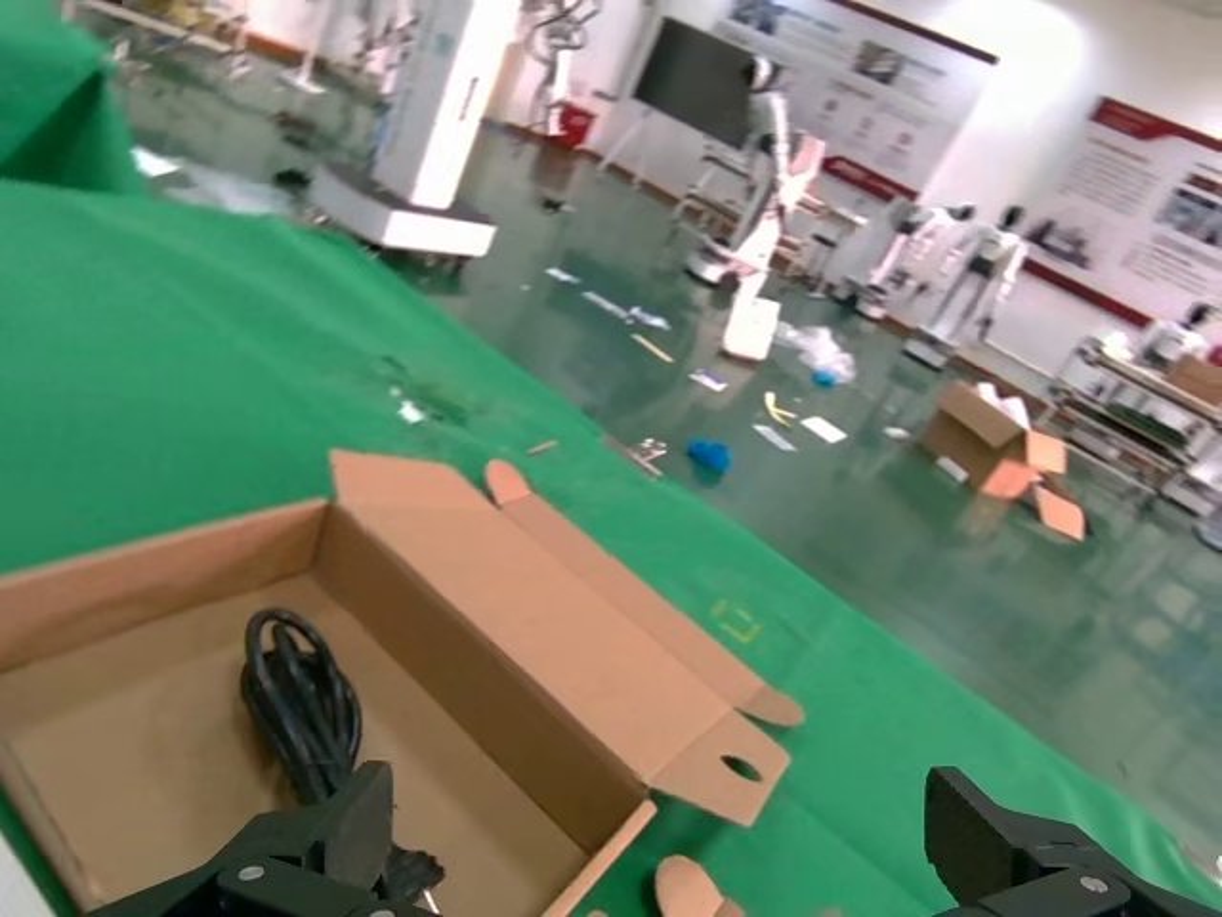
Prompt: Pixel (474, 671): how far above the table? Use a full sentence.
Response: Relative to the table, the height of pixel (474, 671) is 2.9 cm.

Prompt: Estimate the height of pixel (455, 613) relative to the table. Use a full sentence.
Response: Relative to the table, the height of pixel (455, 613) is 4.6 cm.

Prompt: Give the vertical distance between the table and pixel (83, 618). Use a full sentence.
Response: Measured up from the table, pixel (83, 618) is at 1.5 cm.

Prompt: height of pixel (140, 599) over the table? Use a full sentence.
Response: Measured up from the table, pixel (140, 599) is at 1.5 cm.

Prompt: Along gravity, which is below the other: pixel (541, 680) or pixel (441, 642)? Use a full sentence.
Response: The one that's lower is pixel (441, 642).

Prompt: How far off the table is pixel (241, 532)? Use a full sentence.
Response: Measured up from the table, pixel (241, 532) is at 4.0 cm.

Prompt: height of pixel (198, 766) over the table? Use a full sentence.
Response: Relative to the table, the height of pixel (198, 766) is 0.0 cm.

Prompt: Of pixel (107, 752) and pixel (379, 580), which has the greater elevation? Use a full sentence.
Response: Of pixel (107, 752) and pixel (379, 580), pixel (379, 580) is higher.

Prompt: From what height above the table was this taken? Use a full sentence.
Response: The lens's height over the table is 30.3 cm.

